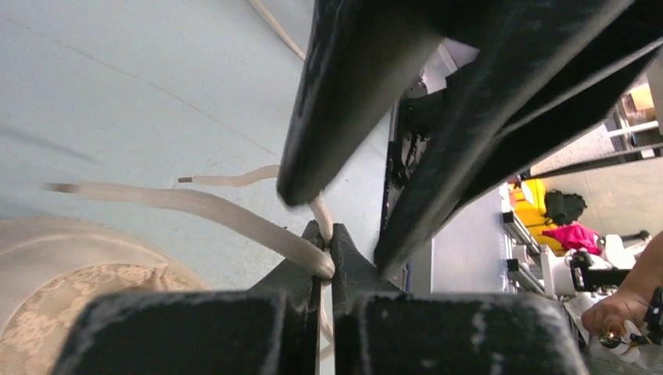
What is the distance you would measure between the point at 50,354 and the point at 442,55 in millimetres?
773

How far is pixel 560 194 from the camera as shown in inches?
159.58

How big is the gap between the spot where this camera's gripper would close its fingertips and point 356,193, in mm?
243

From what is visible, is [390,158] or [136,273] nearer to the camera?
[136,273]

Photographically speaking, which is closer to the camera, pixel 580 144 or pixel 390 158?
pixel 390 158

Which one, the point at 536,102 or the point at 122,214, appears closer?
the point at 536,102

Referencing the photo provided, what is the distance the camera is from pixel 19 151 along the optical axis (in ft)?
0.562

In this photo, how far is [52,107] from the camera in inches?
7.29

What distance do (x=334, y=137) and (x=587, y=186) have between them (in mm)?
4929

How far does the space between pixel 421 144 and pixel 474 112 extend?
18.74 inches

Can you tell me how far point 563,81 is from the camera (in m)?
0.072

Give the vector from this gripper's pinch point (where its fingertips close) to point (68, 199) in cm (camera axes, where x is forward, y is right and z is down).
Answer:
(3.3, -14.3, -1.2)

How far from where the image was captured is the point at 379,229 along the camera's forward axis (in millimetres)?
410

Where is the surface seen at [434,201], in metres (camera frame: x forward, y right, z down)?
(0.067, 0.020, 0.003)

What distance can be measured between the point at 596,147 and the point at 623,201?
0.760 meters

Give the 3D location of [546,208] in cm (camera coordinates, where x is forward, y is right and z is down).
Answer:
(388.6, 247.2, 24.0)

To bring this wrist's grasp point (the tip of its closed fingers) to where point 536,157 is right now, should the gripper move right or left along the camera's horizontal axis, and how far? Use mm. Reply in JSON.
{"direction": "right", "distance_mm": 57}

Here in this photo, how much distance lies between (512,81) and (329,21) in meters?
0.036

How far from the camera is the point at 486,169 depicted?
3.50 inches

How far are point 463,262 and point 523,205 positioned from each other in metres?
3.630

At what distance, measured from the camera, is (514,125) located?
0.236ft

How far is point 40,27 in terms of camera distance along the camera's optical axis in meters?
0.188

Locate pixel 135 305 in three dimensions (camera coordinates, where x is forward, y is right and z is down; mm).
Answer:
(33, -20, 12)

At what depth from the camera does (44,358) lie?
0.132m

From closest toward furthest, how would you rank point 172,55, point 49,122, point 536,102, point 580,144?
point 536,102, point 49,122, point 172,55, point 580,144

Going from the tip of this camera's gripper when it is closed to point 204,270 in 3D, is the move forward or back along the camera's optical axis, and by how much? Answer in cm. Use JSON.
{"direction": "forward", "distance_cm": 8.4}

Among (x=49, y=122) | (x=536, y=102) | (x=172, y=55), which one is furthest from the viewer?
(x=172, y=55)
